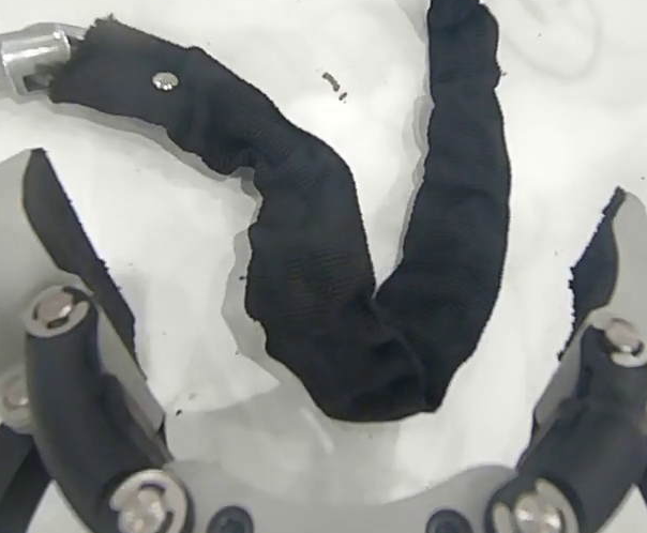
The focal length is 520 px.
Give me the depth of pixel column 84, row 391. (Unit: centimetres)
7.2 cm

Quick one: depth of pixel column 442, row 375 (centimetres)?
16.0 cm

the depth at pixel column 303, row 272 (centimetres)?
14.4 cm

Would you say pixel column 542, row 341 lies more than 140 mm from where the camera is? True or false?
true

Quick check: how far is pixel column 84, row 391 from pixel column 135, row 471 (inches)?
0.5 in

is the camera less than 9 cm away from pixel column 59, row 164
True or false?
false

